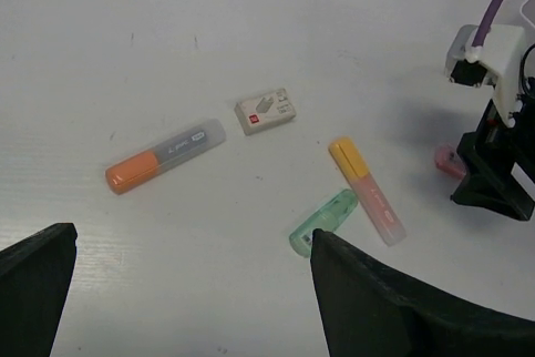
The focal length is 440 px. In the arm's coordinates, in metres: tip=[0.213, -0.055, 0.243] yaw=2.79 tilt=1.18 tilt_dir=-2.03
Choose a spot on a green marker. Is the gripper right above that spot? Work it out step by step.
Green marker: at (332, 214)
Spot straight below the gripper: (134, 284)
Error right in the picture ~ 0.183 m
Error up in the picture ~ 0.068 m
Picture right, in the arm's axes = (cos(yaw), sin(yaw)) = (cos(2.79), sin(2.79)) = (-0.939, 0.344)
Picture up, in the arm's axes = (-sin(yaw), cos(yaw)) = (-0.344, -0.939)
Move = error right * picture right + error up * picture up = 0.183 * (-0.939, 0.344) + 0.068 * (-0.344, -0.939) = (-0.195, -0.001) m
Target = tip + move = (0.213, -0.055) + (-0.195, -0.001) = (0.018, -0.056) m
Length of the move = sqrt((-0.195)**2 + (-0.001)**2) = 0.195 m
Lined up (within 0.02 m)? 0.195 >= 0.02, so no
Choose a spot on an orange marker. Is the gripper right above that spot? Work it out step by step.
Orange marker: at (133, 172)
Spot straight below the gripper: (134, 284)
Error right in the picture ~ -0.007 m
Error up in the picture ~ 0.093 m
Picture right, in the arm's axes = (cos(yaw), sin(yaw)) = (cos(2.79), sin(2.79)) = (-0.939, 0.344)
Picture up, in the arm's axes = (-sin(yaw), cos(yaw)) = (-0.344, -0.939)
Move = error right * picture right + error up * picture up = -0.007 * (-0.939, 0.344) + 0.093 * (-0.344, -0.939) = (-0.025, -0.090) m
Target = tip + move = (0.213, -0.055) + (-0.025, -0.090) = (0.188, -0.145) m
Length of the move = sqrt((-0.025)**2 + (-0.090)**2) = 0.093 m
Lined up (within 0.02 m)? 0.093 >= 0.02, so no
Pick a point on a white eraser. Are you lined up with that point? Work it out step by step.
White eraser: at (260, 112)
Spot straight below the gripper: (134, 284)
Error right in the picture ~ 0.111 m
Error up in the picture ~ 0.163 m
Picture right, in the arm's axes = (cos(yaw), sin(yaw)) = (cos(2.79), sin(2.79)) = (-0.939, 0.344)
Picture up, in the arm's axes = (-sin(yaw), cos(yaw)) = (-0.344, -0.939)
Move = error right * picture right + error up * picture up = 0.111 * (-0.939, 0.344) + 0.163 * (-0.344, -0.939) = (-0.160, -0.115) m
Target = tip + move = (0.213, -0.055) + (-0.160, -0.115) = (0.053, -0.170) m
Length of the move = sqrt((-0.160)**2 + (-0.115)**2) = 0.197 m
Lined up (within 0.02 m)? 0.197 >= 0.02, so no
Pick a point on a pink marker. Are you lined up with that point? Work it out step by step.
Pink marker: at (352, 164)
Spot straight below the gripper: (134, 284)
Error right in the picture ~ 0.206 m
Error up in the picture ~ 0.118 m
Picture right, in the arm's axes = (cos(yaw), sin(yaw)) = (cos(2.79), sin(2.79)) = (-0.939, 0.344)
Picture up, in the arm's axes = (-sin(yaw), cos(yaw)) = (-0.344, -0.939)
Move = error right * picture right + error up * picture up = 0.206 * (-0.939, 0.344) + 0.118 * (-0.344, -0.939) = (-0.234, -0.040) m
Target = tip + move = (0.213, -0.055) + (-0.234, -0.040) = (-0.021, -0.095) m
Length of the move = sqrt((-0.234)**2 + (-0.040)**2) = 0.237 m
Lined up (within 0.02 m)? 0.237 >= 0.02, so no
